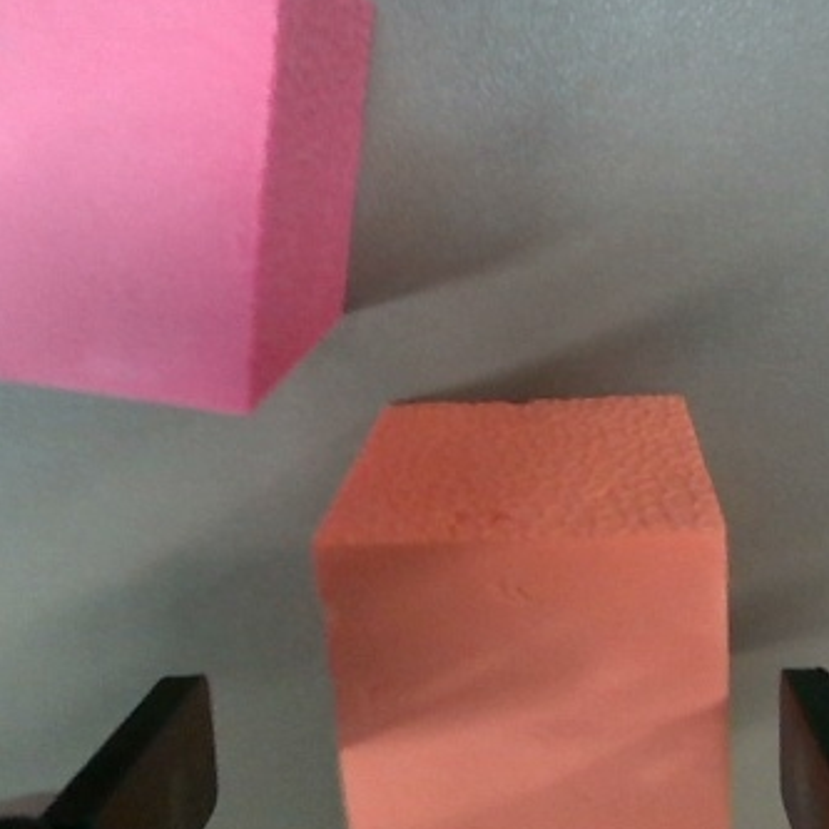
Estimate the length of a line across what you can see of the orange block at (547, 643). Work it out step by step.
True size ≈ 5.6 cm
Opposite edges: (329, 648), (724, 639)
Apparent size = sqrt((724 - 329)^2 + (648 - 639)^2) = 395 px
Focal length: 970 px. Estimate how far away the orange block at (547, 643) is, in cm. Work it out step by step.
Distance from the camera = focal length * true size / apparent size = 970 * 5.6 / 395 = 13.8 cm
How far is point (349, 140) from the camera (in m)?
0.171
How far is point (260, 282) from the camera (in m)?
0.128
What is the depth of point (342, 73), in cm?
15.9
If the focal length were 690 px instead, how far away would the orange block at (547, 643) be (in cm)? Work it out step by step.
Distance from the camera = focal length * true size / apparent size = 690 * 5.6 / 395 = 9.8 cm
